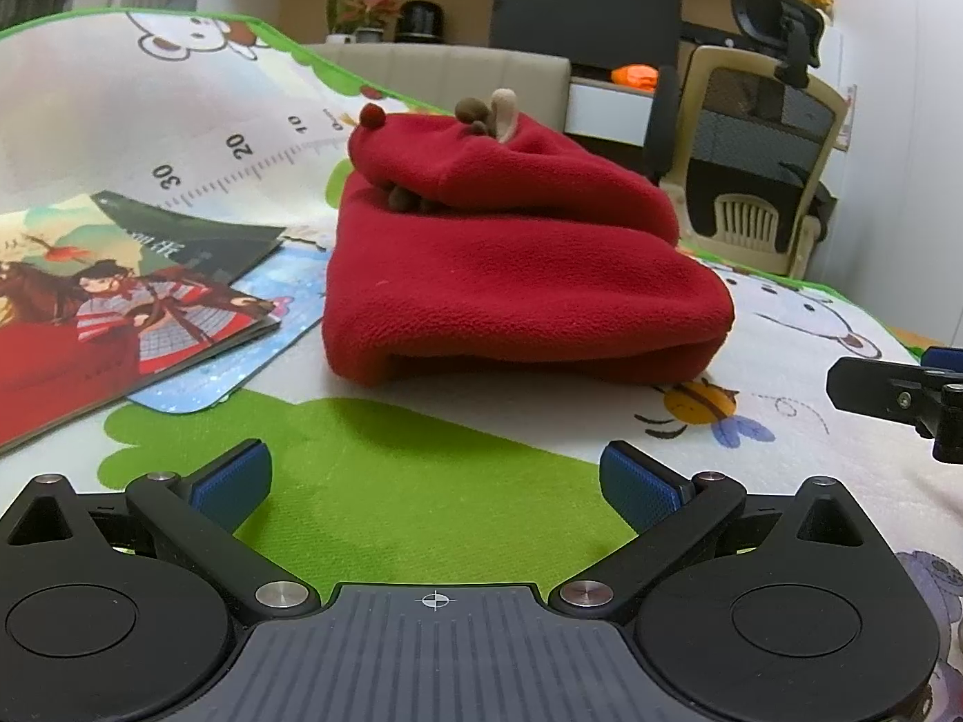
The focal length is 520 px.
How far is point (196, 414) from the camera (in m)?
0.197
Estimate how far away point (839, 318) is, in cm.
39.8
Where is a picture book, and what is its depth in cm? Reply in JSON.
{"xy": [16, 322], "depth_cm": 21.4}
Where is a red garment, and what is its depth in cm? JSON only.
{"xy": [583, 282], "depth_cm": 22.6}
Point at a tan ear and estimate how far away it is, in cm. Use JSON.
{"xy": [502, 104], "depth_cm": 30.4}
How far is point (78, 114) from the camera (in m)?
0.403
